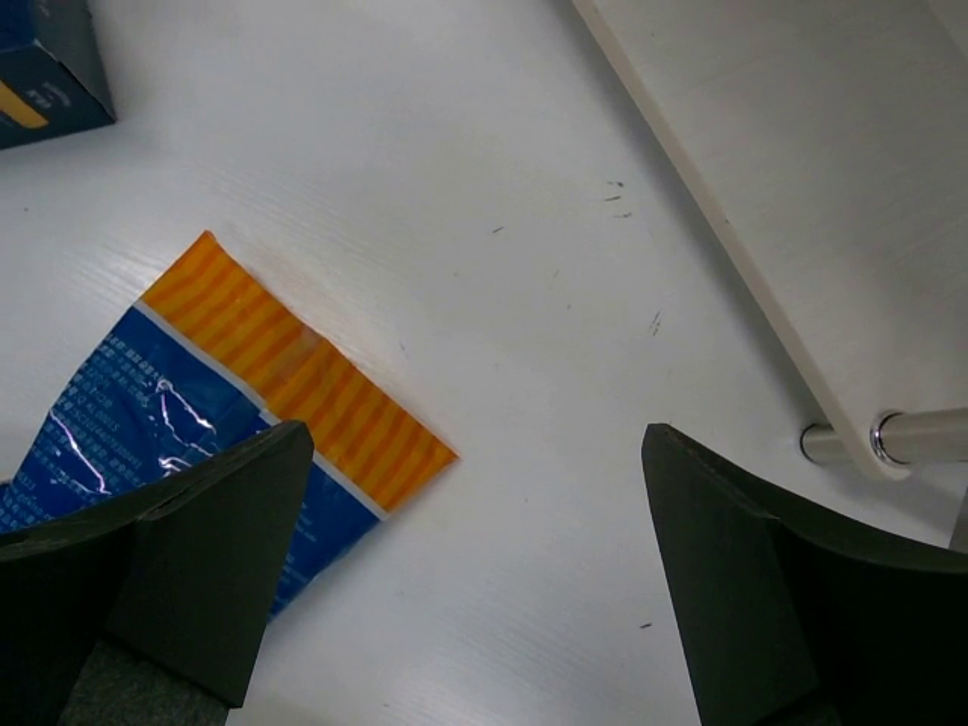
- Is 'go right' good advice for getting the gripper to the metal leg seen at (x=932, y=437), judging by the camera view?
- yes
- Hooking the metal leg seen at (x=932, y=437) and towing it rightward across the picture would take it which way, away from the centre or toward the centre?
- away from the centre
